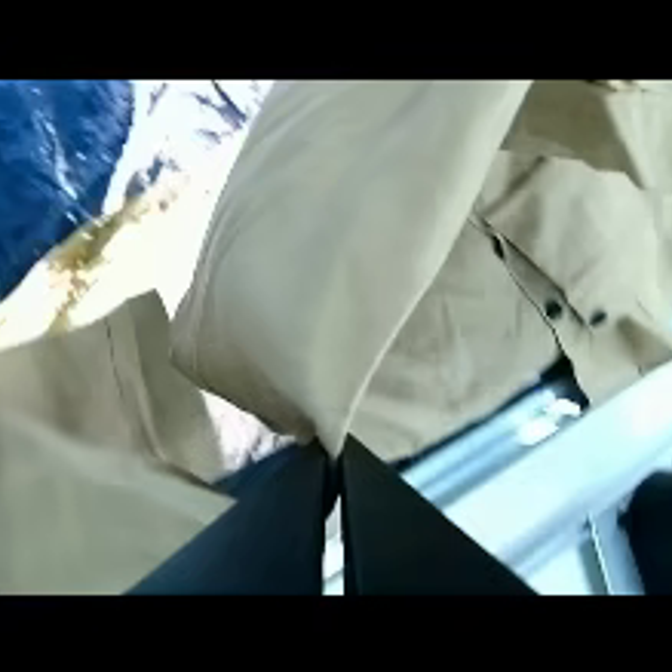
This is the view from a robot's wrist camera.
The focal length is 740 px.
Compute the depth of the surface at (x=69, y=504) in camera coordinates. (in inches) Depth: 15.7in.
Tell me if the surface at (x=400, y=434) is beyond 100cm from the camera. nope
